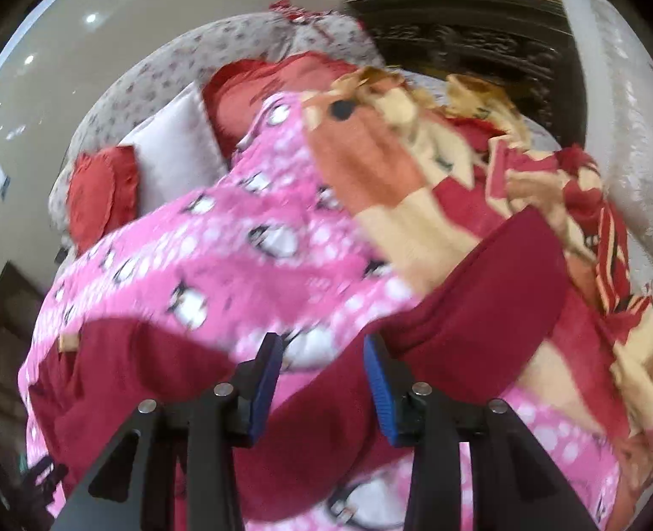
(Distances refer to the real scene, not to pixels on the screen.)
[INFO] point (x=278, y=187) to point (x=314, y=416) straight line: 27.9 centimetres
[INFO] depth of point (x=479, y=251): 15.9 centimetres
[INFO] point (x=314, y=416) camera range: 13.3 centimetres
[INFO] far object point (x=278, y=187) vs point (x=543, y=236): Point (x=278, y=187)
[INFO] range to point (x=543, y=242): 13.6 centimetres
[INFO] depth of point (x=312, y=261): 26.2 centimetres
[INFO] distance from camera to point (x=395, y=309): 19.0 centimetres
[INFO] distance between point (x=479, y=251) and point (x=312, y=261): 15.8 centimetres
